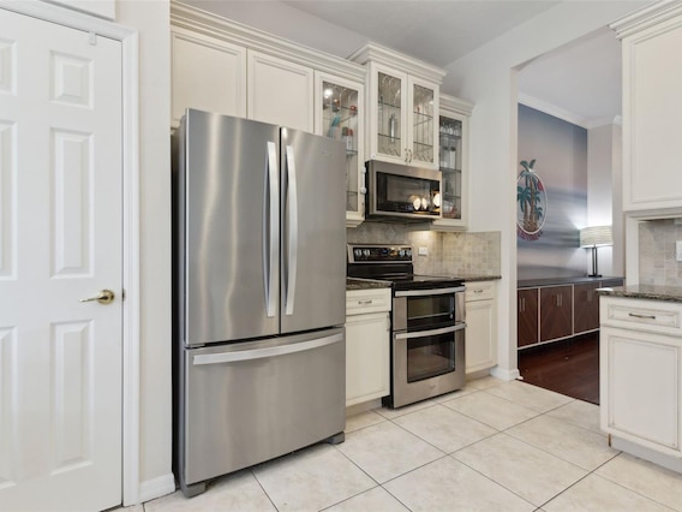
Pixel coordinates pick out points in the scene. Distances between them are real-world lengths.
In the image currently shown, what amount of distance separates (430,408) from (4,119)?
2.93 metres

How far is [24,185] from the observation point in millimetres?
1420

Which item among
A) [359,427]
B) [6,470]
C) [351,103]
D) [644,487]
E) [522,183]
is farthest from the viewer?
[522,183]

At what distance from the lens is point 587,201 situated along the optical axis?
18.6ft

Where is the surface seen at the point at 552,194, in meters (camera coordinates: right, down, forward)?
(2.93, -0.86, 5.16)

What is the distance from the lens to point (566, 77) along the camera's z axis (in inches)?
170

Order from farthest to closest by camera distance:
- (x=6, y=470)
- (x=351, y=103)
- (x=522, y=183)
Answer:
(x=522, y=183) → (x=351, y=103) → (x=6, y=470)

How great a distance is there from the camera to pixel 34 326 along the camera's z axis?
56.3 inches

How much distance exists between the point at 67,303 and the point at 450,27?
3567 mm

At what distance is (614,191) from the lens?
554cm

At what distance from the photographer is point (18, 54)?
55.1 inches

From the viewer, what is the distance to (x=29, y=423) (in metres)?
1.43

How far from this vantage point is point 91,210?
1.56 metres

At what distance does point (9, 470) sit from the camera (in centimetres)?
141

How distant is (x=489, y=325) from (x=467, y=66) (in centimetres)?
258

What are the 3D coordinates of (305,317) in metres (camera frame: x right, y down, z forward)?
(-0.20, 0.34, 2.02)

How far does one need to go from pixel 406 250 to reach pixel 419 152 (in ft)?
2.94

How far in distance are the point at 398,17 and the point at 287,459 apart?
344 centimetres

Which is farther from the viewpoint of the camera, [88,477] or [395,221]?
[395,221]

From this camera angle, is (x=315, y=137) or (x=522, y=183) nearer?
(x=315, y=137)

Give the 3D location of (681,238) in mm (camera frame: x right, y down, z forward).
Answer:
(2135, -110, 2371)

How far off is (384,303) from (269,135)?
1412 mm

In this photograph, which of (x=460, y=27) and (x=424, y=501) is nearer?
(x=424, y=501)
